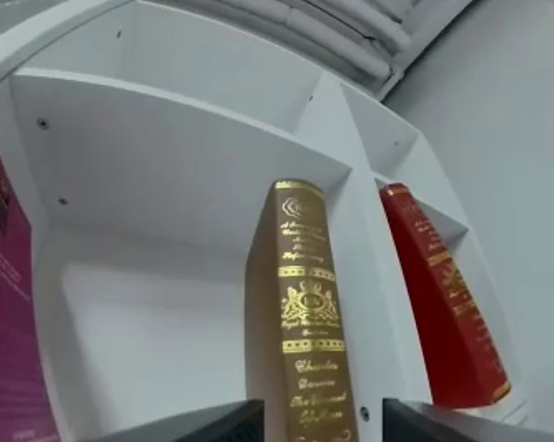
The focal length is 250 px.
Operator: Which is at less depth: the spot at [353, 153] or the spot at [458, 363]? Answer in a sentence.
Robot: Measured from the camera, the closer of the spot at [353, 153] and the spot at [458, 363] is the spot at [458, 363].
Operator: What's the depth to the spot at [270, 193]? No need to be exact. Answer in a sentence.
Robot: Along the camera's viewing axis, the spot at [270, 193] is 0.22 m out.
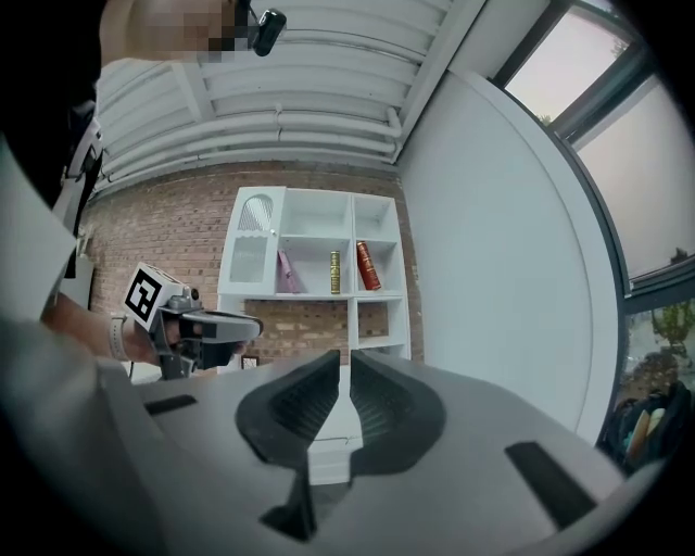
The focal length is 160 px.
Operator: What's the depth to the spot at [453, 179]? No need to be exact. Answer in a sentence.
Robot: Along the camera's viewing axis, the spot at [453, 179] is 0.85 m out.
